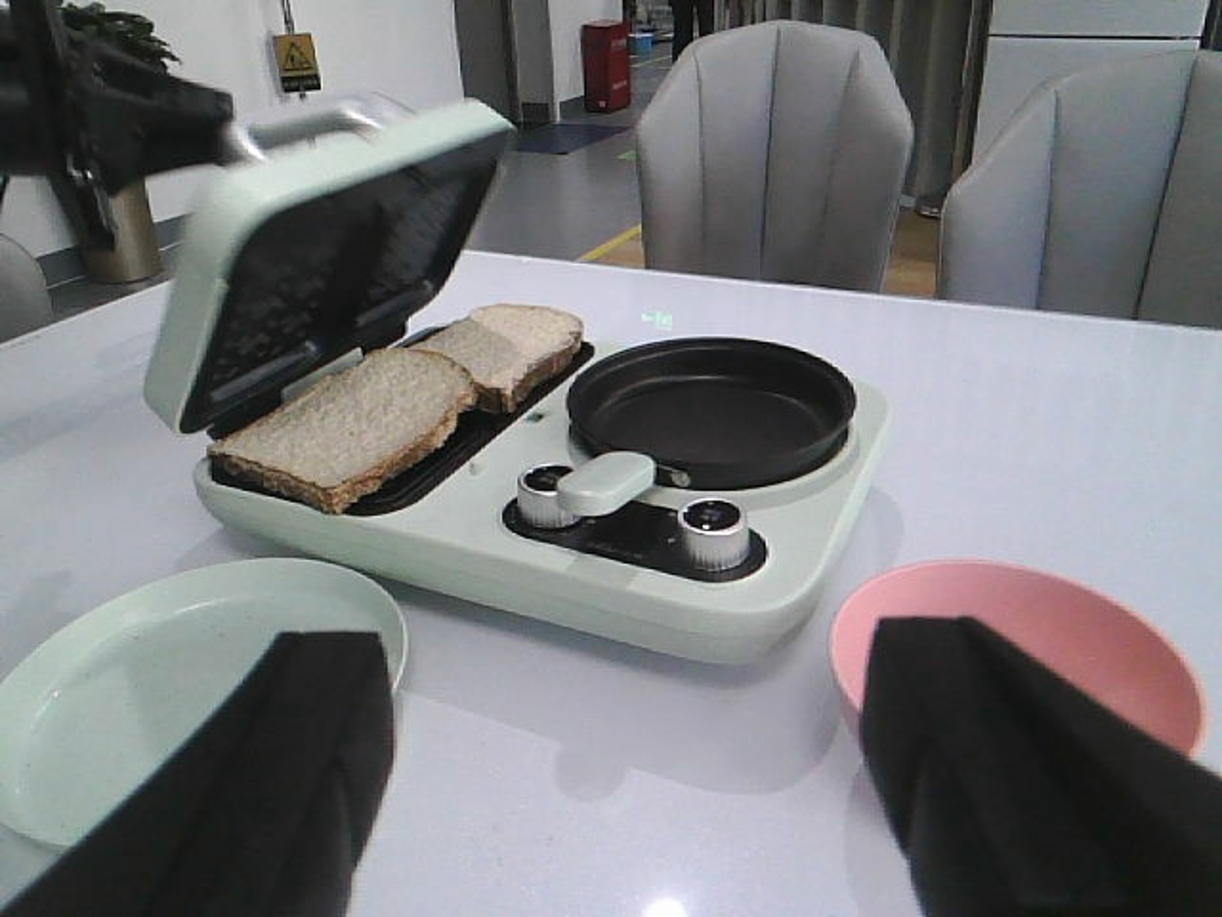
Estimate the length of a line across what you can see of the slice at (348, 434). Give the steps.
True size ≈ 13.4 cm
Edges: (262, 486), (461, 369)
Size in the image = √((461 − 262)² + (486 − 369)²) = 231 px
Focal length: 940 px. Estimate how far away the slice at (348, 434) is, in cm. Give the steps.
Distance from the camera = focal length × true size / size in the image = 940 × 13.4 / 231 = 54.5 cm
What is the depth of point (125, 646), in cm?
47.5
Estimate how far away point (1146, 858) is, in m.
0.063
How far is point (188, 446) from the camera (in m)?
0.679
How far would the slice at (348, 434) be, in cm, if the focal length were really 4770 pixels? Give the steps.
Distance from the camera = focal length × true size / size in the image = 4770 × 13.4 / 231 = 276.7 cm
